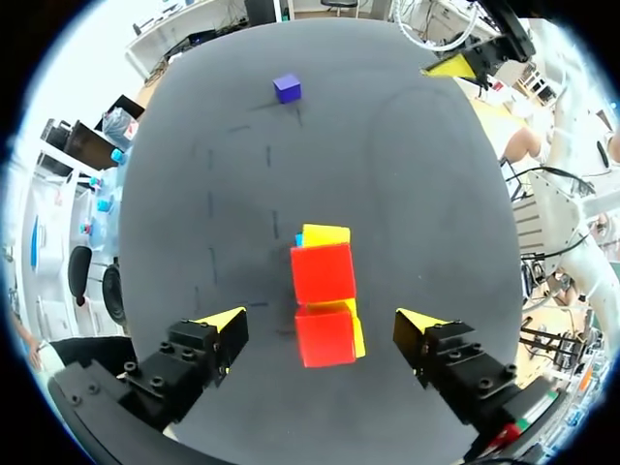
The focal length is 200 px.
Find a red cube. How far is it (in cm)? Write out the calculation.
Pixel: (324, 278)
Opposite edges: (292, 276), (353, 271)
Size in the image = sqrt((353 - 292)^2 + (276 - 271)^2) = 61 px
Actual size ≈ 3.1 cm
Distance from the camera = focal length * actual size / size in the image = 200 * 3.1 / 61 = 10.2 cm
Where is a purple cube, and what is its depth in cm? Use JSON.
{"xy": [287, 86], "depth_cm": 22.2}
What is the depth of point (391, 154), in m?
0.24
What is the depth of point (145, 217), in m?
0.23
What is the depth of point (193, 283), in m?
0.22
